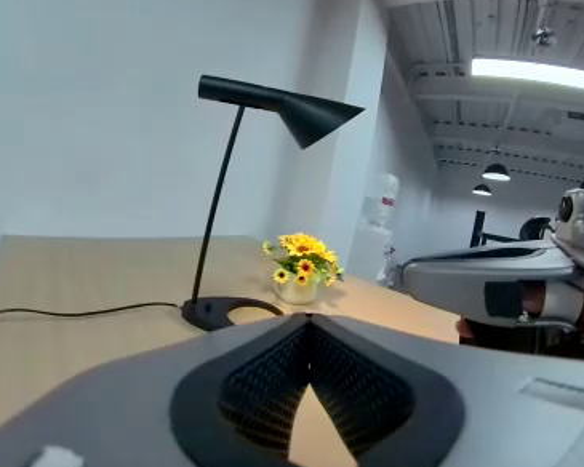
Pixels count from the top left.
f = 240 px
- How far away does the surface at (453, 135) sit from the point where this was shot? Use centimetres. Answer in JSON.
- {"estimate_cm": 392.4}
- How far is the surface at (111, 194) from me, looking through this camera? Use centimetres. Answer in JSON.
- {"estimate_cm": 68.5}
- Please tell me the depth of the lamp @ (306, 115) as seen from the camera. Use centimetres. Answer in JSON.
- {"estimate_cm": 37.7}
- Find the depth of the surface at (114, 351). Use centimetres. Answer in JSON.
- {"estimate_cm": 30.2}
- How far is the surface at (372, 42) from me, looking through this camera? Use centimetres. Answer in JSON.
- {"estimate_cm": 127.8}
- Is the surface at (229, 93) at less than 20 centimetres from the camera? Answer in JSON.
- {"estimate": false}
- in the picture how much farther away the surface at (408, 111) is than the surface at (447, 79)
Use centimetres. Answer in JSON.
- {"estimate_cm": 51.5}
